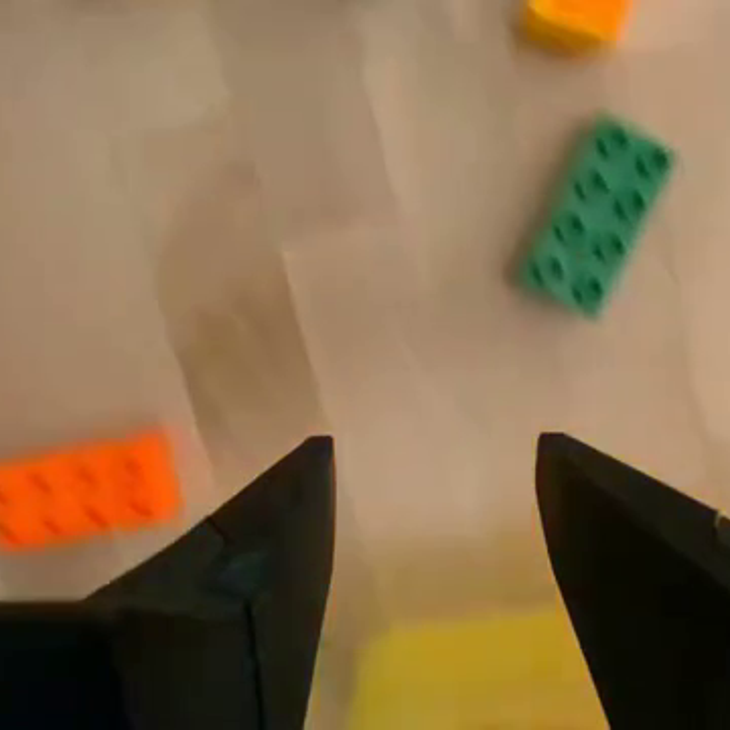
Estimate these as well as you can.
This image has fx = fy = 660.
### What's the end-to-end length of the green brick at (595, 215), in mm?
65

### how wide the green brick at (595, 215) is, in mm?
33

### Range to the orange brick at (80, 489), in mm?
233

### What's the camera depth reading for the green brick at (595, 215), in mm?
227

